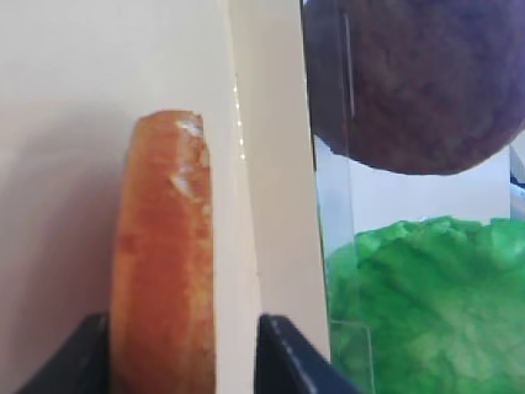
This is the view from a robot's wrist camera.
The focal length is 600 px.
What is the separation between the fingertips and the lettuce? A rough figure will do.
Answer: 162 mm
